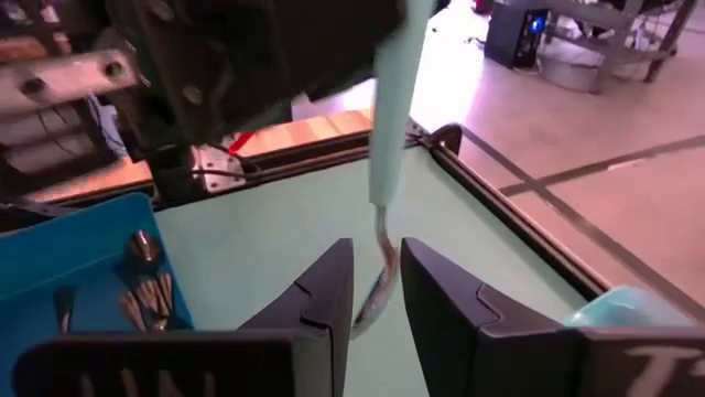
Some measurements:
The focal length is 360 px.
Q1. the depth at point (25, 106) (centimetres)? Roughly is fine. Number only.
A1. 10

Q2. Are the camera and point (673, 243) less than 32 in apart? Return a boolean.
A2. False

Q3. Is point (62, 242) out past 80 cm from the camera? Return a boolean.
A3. False

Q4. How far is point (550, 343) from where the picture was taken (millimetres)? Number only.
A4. 43

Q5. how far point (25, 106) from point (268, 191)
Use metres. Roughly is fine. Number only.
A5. 0.41

